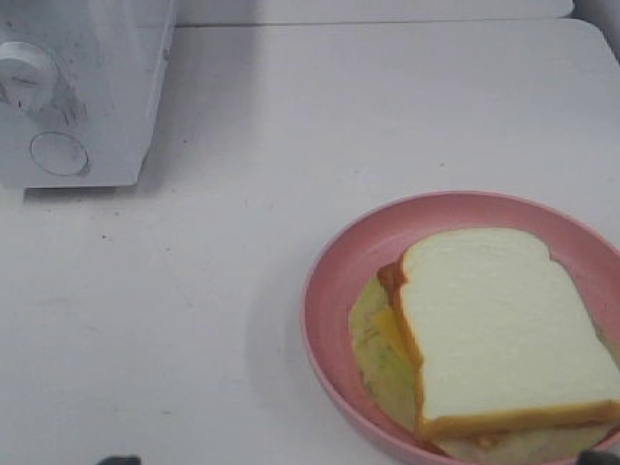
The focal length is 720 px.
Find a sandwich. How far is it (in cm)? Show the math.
Location: (480, 353)
Opposite edges: (418, 241), (539, 462)
Span in pixels = √((539 − 418)² + (462 − 241)²) = 252 px
Actual span ≈ 14.2 cm
Depth = focal length × actual span / span in pixels = 720 × 14.2 / 252 = 40.6 cm
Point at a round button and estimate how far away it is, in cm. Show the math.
Location: (57, 152)
Opposite edges: (31, 153), (87, 153)
Span in pixels = 87 − 31 = 56 px
Actual span ≈ 3.6 cm
Depth = focal length × actual span / span in pixels = 720 × 3.6 / 56 = 46.3 cm
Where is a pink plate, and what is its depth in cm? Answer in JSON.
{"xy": [614, 295], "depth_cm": 45.1}
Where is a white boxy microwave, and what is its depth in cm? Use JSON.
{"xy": [44, 87], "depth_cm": 42.9}
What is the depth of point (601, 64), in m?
0.654
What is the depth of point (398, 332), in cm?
40.0
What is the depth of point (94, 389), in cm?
42.1
